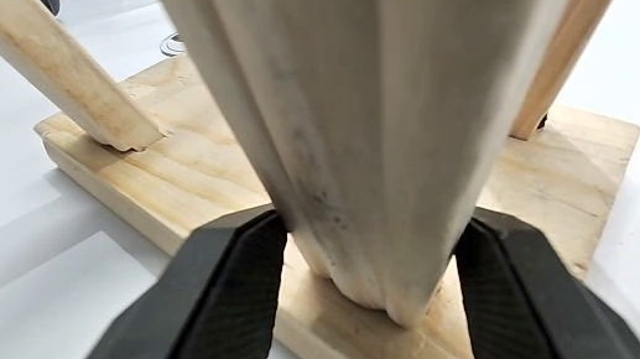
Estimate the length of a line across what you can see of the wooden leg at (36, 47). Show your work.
Physical size ~ 2.3 cm
Endpoints: (15, 68), (60, 26)
Size in pixels = sqrt((60 - 15)**2 + (68 - 26)**2) = 62 px
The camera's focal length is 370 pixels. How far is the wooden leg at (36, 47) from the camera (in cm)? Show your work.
Depth = focal length * physical size / size in pixels = 370 * 2.3 / 62 = 13.7 cm
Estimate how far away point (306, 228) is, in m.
0.080
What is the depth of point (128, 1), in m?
0.397
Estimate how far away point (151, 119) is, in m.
0.175
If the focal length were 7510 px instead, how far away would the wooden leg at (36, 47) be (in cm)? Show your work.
Depth = focal length * physical size / size in pixels = 7510 * 2.3 / 62 = 278.6 cm
